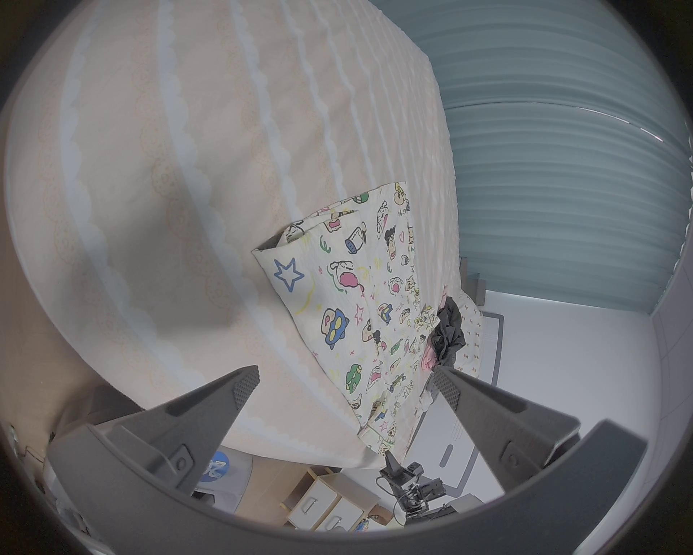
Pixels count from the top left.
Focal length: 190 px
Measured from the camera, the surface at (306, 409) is 20.9 cm away.
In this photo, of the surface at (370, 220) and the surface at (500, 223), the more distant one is the surface at (500, 223).
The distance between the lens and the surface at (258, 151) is 12.9 cm.
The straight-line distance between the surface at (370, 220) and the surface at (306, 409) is 27.5 cm.
